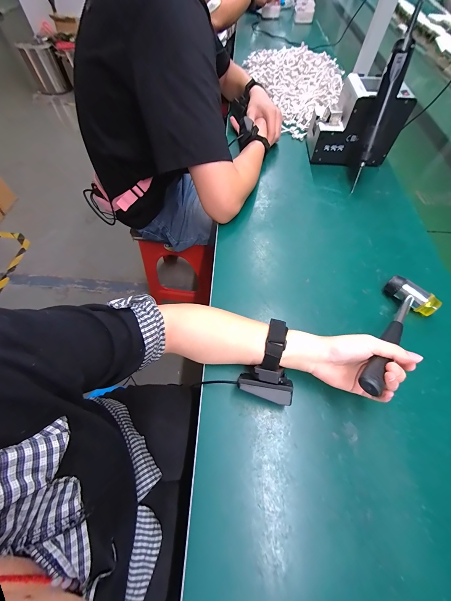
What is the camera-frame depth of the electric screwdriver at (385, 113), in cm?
49.9
